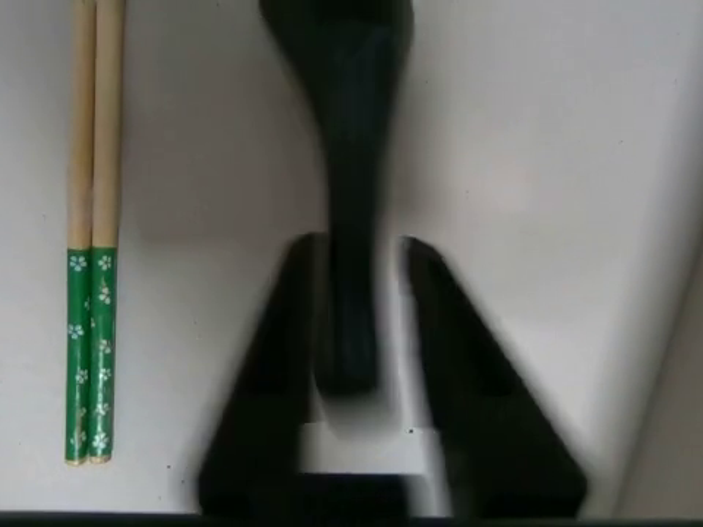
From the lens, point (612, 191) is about 0.185 m away.
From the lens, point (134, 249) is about 0.161 m away.
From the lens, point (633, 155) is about 0.183 m away.
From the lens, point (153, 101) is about 0.149 m away.
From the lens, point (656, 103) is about 0.178 m away.
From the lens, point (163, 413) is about 0.176 m away.
